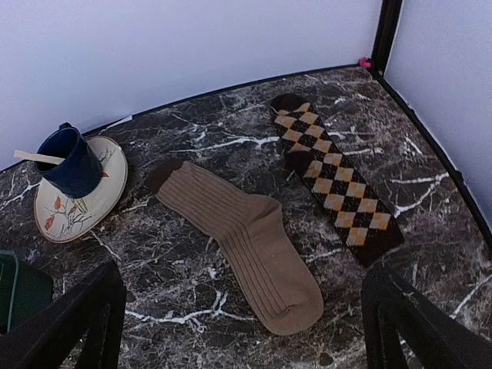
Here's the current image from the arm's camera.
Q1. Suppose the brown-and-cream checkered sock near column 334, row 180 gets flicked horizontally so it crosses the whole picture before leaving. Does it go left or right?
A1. Left.

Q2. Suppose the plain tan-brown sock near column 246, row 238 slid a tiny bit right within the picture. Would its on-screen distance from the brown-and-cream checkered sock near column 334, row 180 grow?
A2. No.

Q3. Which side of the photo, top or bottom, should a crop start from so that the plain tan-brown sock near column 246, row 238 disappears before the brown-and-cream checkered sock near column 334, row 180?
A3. Bottom.

